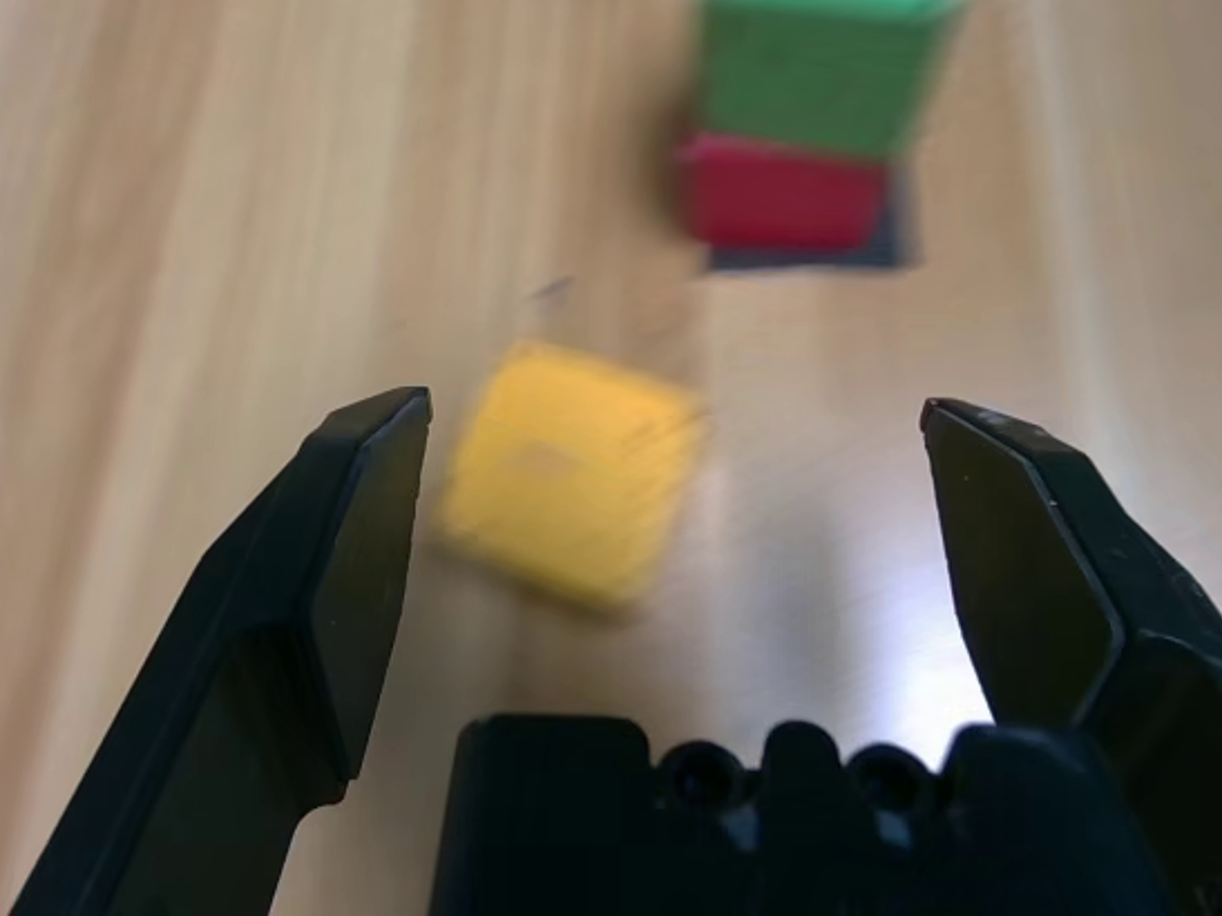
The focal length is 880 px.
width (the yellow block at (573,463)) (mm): 39
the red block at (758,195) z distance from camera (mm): 184
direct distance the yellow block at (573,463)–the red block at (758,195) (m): 0.073
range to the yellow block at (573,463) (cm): 15.1
